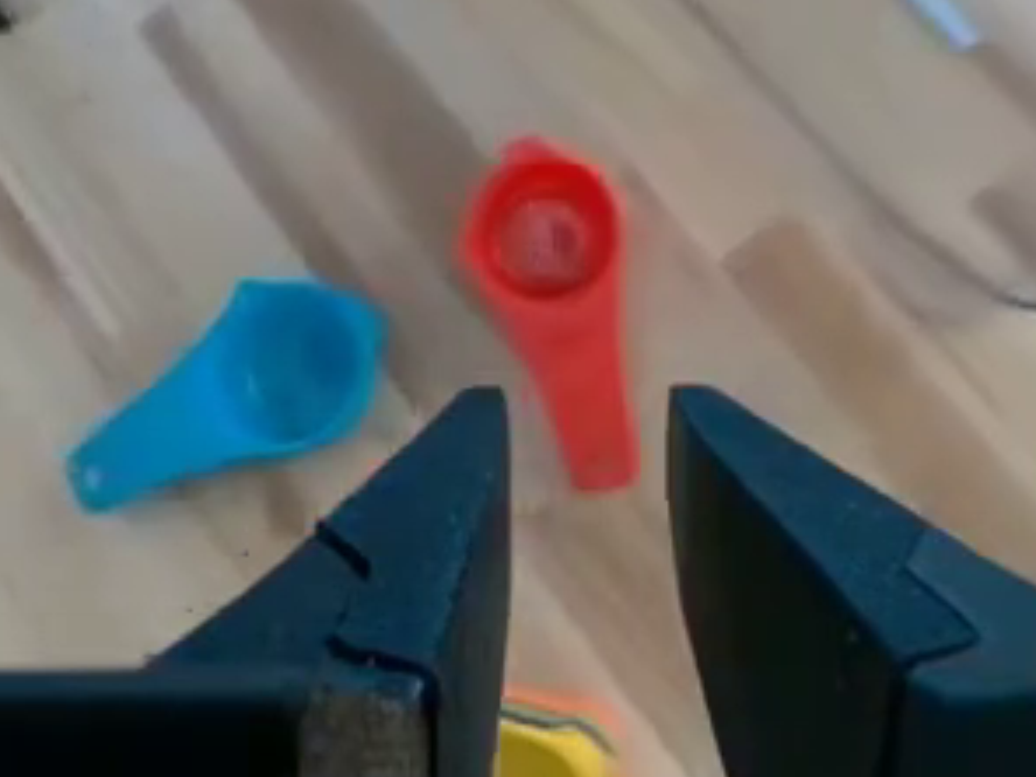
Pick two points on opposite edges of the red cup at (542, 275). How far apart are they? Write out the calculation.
Actual size ≈ 11.3 cm
Endpoints: (532, 140), (555, 430)
Size in pixels = √((555 - 532)² + (430 - 140)²) = 291 px
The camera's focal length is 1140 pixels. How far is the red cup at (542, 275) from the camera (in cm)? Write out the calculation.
Distance = focal length × actual size / size in pixels = 1140 × 11.3 / 291 = 44.3 cm
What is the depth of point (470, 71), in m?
0.493
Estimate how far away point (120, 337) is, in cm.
48.6
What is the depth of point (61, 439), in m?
0.479
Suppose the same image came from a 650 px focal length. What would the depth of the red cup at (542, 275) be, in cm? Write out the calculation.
Distance = focal length × actual size / size in pixels = 650 × 11.3 / 291 = 25.2 cm
